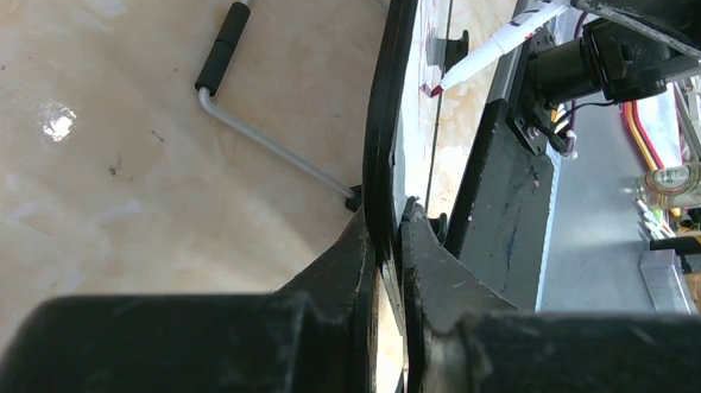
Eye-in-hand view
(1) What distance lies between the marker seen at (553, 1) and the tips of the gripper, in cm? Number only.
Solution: 10.6
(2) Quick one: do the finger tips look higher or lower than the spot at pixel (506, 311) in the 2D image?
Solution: higher
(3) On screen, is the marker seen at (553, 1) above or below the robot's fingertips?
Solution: above
